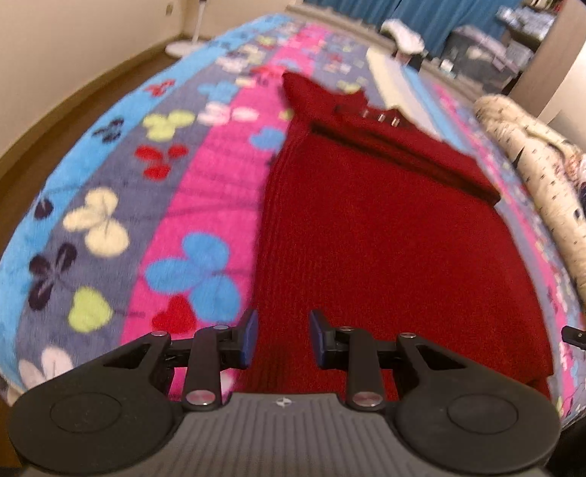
Measured from the camera, the surface at (160, 42) is 1.432 metres away.
Measured from the camera, the surface at (143, 107) is 0.320 metres away.
Measured from the camera, the surface at (315, 289) is 0.233 metres away.
Measured from the camera, the surface at (494, 229) is 0.426 metres away.
